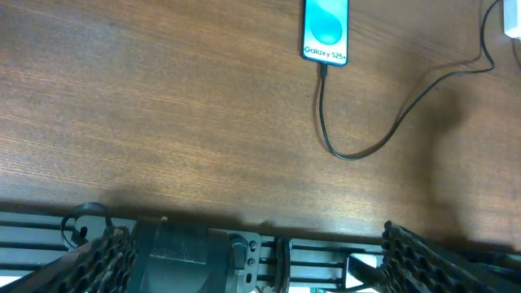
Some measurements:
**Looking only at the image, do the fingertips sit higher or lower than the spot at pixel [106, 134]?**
Lower.

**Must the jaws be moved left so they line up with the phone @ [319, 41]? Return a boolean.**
False

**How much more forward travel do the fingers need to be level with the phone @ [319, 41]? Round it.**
Roughly 36 centimeters.

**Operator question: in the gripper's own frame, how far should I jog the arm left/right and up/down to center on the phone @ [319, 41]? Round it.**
Right: 9 centimeters, then up: 4 centimeters.

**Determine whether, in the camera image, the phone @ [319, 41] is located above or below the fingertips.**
Above.

